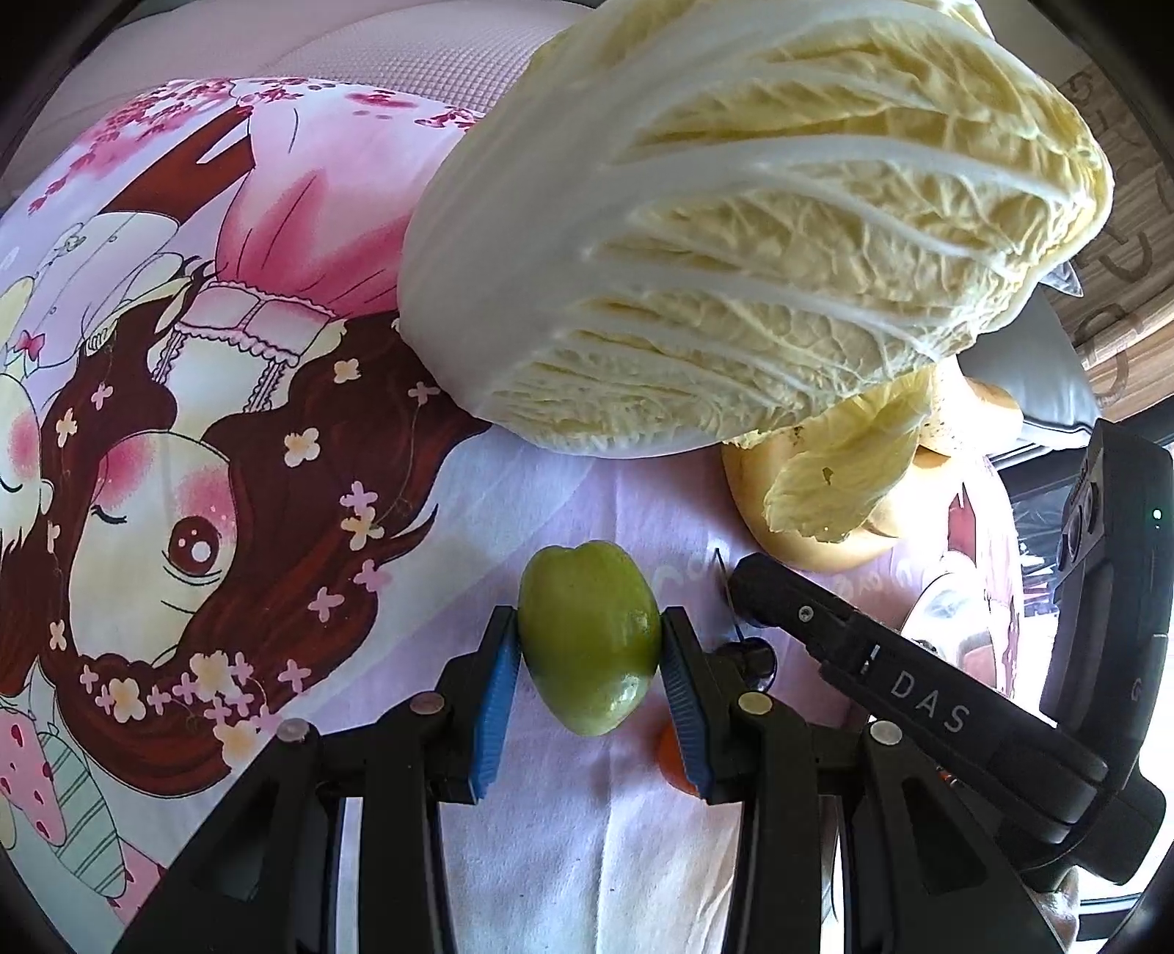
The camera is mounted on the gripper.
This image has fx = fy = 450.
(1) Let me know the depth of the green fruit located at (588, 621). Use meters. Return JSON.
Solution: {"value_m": 0.10}
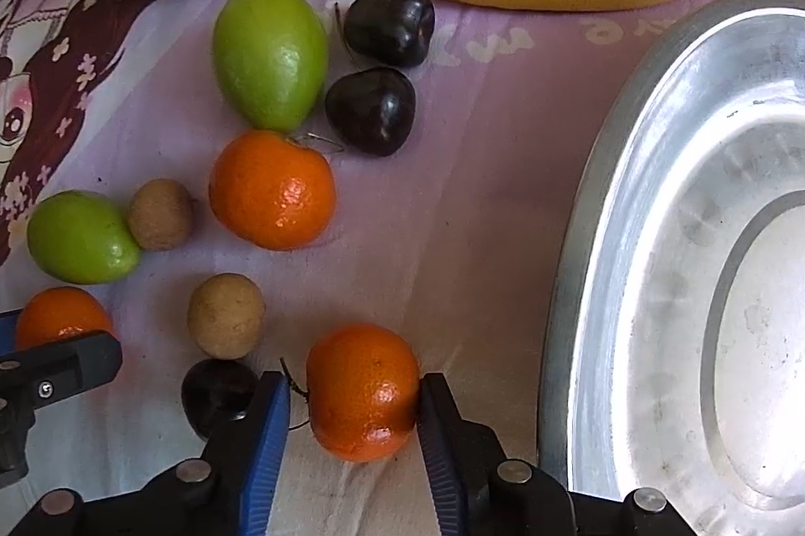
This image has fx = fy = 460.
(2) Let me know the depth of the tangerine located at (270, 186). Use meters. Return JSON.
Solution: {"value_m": 0.12}
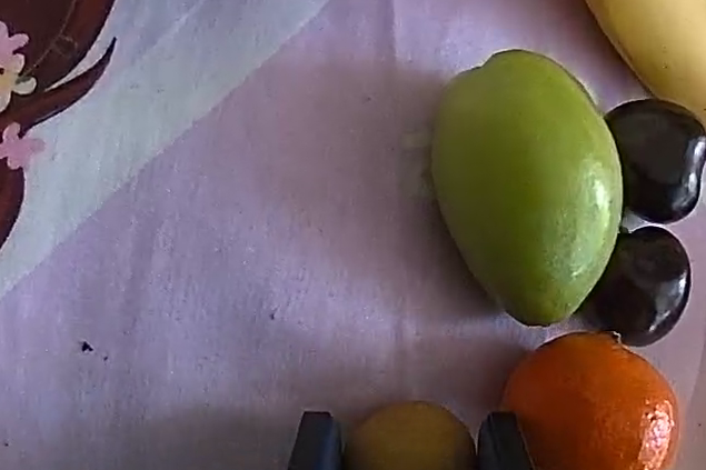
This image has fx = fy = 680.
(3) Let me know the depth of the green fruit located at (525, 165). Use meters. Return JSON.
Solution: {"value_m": 0.12}
